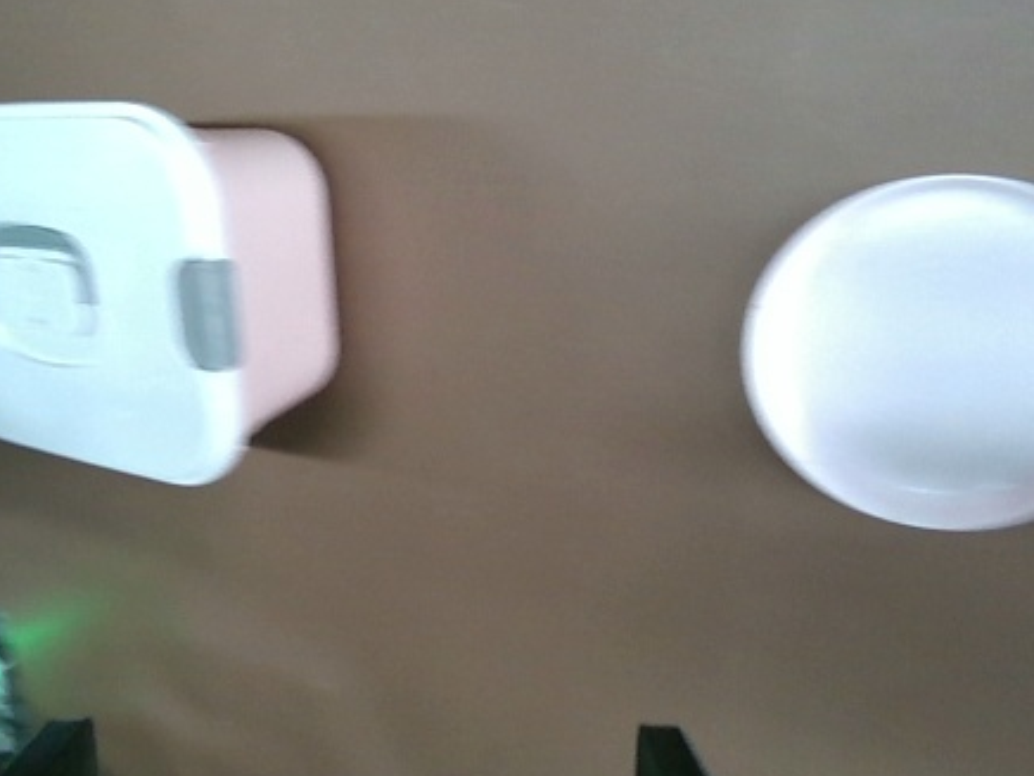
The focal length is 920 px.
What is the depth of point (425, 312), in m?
0.638
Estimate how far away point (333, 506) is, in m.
0.743
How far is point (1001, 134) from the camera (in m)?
0.432
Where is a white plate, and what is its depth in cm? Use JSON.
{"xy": [961, 347], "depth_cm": 46.7}
